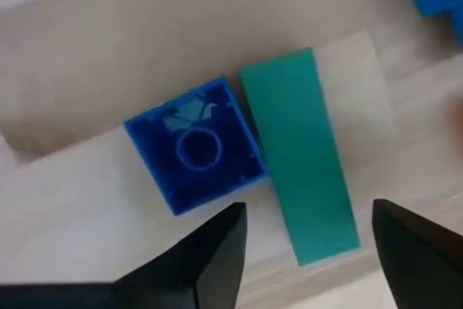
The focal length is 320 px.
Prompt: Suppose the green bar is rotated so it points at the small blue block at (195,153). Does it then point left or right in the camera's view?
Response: left

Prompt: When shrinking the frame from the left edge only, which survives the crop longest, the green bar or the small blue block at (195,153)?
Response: the green bar

